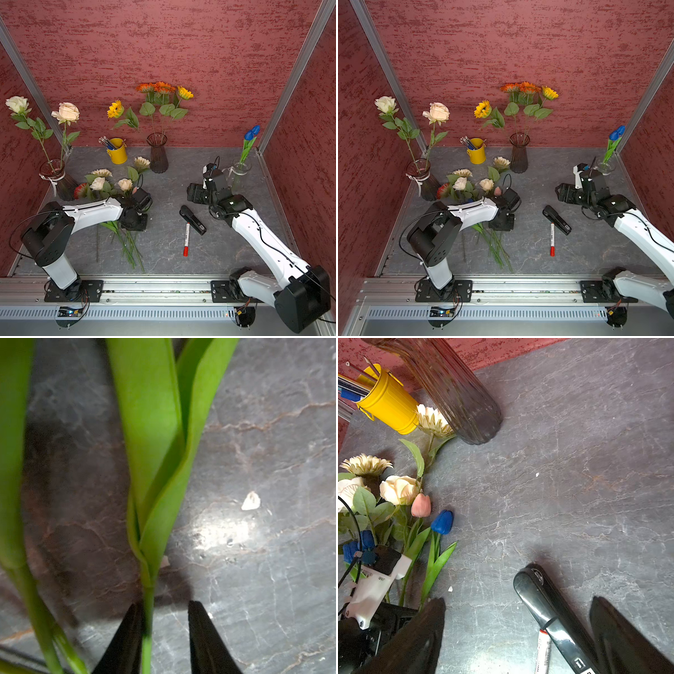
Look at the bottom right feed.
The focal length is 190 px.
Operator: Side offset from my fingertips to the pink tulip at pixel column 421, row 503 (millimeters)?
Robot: Left 189 mm.
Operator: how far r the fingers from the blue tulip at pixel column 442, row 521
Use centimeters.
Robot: ~28.4 cm.
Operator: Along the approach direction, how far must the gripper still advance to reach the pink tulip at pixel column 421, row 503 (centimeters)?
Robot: ~27.0 cm.
